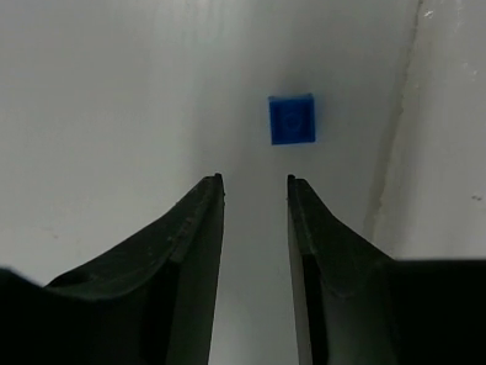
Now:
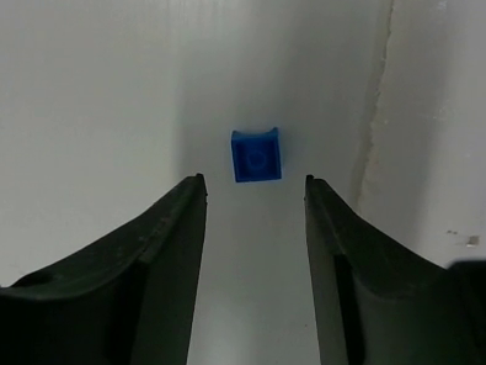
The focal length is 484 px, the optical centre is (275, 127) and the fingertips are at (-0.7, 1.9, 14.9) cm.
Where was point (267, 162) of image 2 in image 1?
[302, 125]
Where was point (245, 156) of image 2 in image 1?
[281, 119]
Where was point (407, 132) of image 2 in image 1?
[436, 98]
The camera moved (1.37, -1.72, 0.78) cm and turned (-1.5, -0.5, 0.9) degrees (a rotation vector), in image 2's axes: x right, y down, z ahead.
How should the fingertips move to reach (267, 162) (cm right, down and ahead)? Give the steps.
In image 1: (302, 125)
Lens distortion: small
Without the rotation = (302, 125) rotated by (1.5, 0.5, -0.9) degrees = (306, 112)
Parallax in y = 112 − 162 = -50 px
Pixels from centre = 112 − 127 = -15 px
Depth = (focal length × move down − pixels from centre × move ahead) ÷ parallax = (484 × (-1.72) − (-15) × 0.78) ÷ (-50) = (-832.48 − (-11.7)) ÷ (-50) = -820.78 ÷ (-50) = 16.4 cm
Right of the camera = (x − centre x) × depth ÷ focal length = (267 − 275) × 16.4 ÷ 484 = -0.3 cm
Down from the camera = (y − centre y) × depth ÷ focal length = (162 − 127) × 16.4 ÷ 484 = 1.2 cm
Offset = (right, down, depth) − fingertips = (-0.3, 1.2, 16.4) − (-0.7, 1.9, 14.9) = (0.4, -0.7, 1.5) cm
Is that point where the fingertips would close? maybe
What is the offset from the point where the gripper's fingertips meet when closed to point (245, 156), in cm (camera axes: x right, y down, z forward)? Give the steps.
In image 1: (281, 119)
Lens distortion: small
Without the rotation = (281, 119) rotated by (1.5, 0.5, -0.9) degrees = (285, 106)
Parallax in y = 106 − 156 = -50 px
Pixels from centre = 106 − 127 = -21 px
Depth = (focal length × move down − pixels from centre × move ahead) ÷ parallax = (484 × (-1.72) − (-21) × 0.78) ÷ (-50) = (-832.48 − (-16.38)) ÷ (-50) = -816.1 ÷ (-50) = 16.3 cm
Right of the camera = (x − centre x) × depth ÷ focal length = (245 − 275) × 16.3 ÷ 484 = -1.0 cm
Down from the camera = (y − centre y) × depth ÷ focal length = (156 − 127) × 16.3 ÷ 484 = 1.0 cm
Offset = (right, down, depth) − fingertips = (-1.0, 1.0, 16.3) − (-0.7, 1.9, 14.9) = (-0.3, -0.9, 1.4) cm
Is that point where the fingertips would close? no
